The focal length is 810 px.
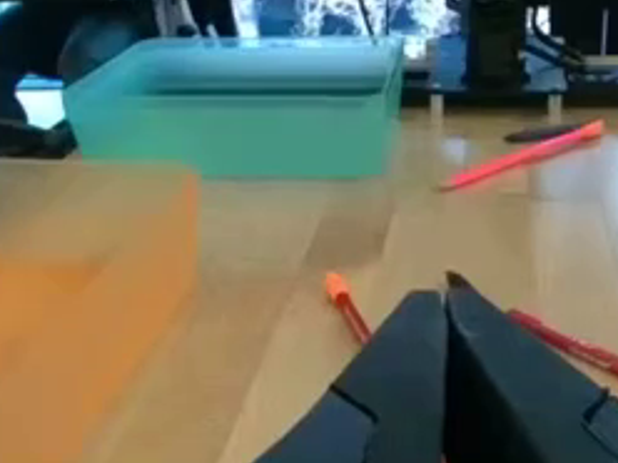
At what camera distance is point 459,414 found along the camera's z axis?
0.086m

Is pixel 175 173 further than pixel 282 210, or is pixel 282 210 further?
pixel 282 210

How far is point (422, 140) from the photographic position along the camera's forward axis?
67.7cm

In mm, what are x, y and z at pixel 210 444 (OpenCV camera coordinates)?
(-42, 93, 363)

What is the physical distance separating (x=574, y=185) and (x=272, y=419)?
12.37 inches

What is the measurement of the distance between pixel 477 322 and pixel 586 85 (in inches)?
26.73

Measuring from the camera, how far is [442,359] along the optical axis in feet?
0.272

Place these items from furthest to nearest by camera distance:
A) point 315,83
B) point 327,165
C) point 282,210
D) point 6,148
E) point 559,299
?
point 315,83, point 6,148, point 327,165, point 282,210, point 559,299

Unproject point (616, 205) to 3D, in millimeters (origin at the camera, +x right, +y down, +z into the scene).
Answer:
(212, -18, 542)

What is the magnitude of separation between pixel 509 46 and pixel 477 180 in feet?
0.605

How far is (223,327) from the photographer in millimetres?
447

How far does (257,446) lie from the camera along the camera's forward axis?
14.19 inches

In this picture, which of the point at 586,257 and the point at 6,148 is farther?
the point at 6,148

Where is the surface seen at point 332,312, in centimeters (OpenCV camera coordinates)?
(1.4, 4.5, 45.1)

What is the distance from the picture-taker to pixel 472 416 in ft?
0.269

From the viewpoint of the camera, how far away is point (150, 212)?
19.68 inches

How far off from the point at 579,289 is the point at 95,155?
0.391 m

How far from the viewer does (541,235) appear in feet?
1.683

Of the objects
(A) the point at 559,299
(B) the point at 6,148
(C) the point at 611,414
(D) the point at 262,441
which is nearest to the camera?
(C) the point at 611,414

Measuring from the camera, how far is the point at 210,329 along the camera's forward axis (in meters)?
0.446

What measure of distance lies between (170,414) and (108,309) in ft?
0.186

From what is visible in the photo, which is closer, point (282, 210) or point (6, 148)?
point (282, 210)

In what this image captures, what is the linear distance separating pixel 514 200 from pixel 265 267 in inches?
7.35
